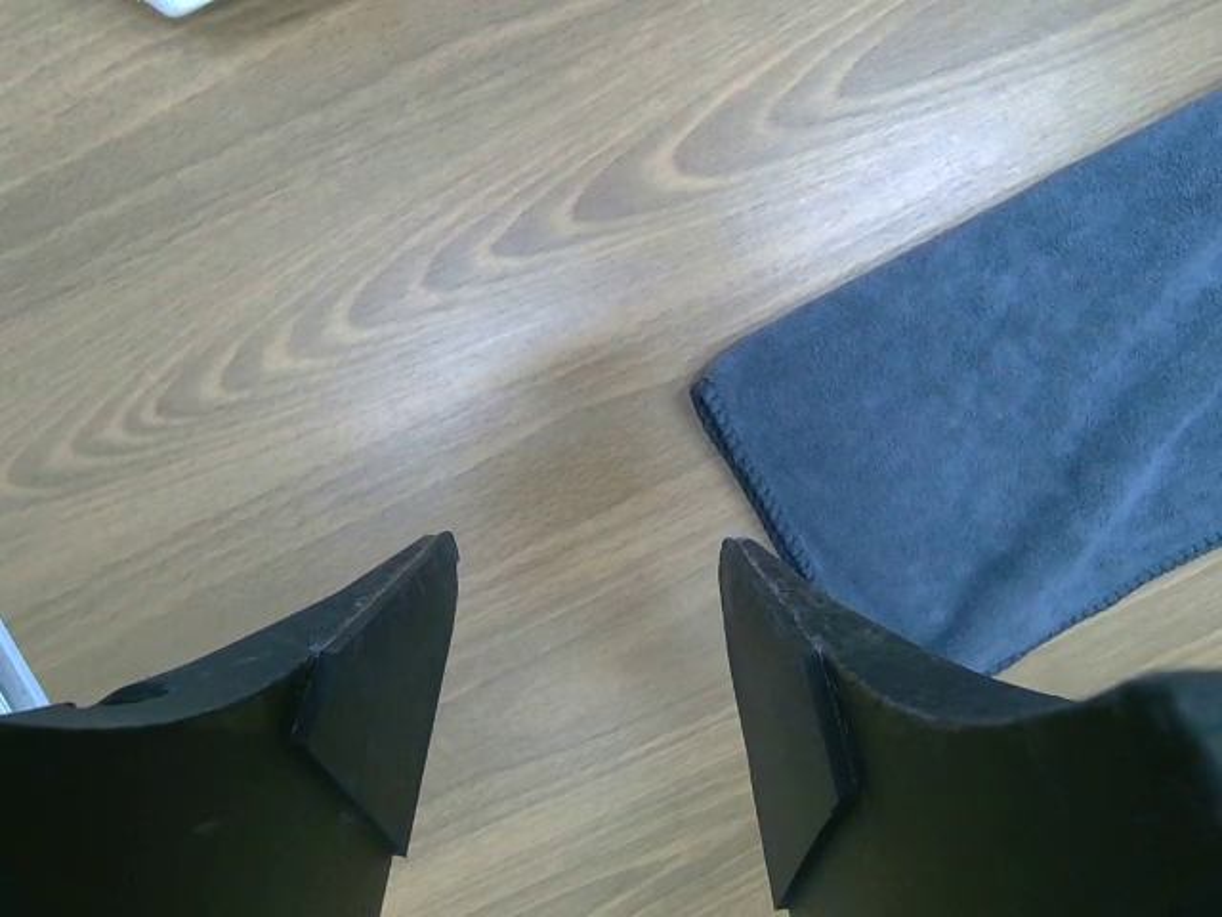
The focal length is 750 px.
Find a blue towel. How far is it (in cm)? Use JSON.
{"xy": [974, 440], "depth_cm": 24.6}
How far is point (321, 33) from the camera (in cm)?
22.3
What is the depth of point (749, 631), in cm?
12.0
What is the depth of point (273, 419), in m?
0.235
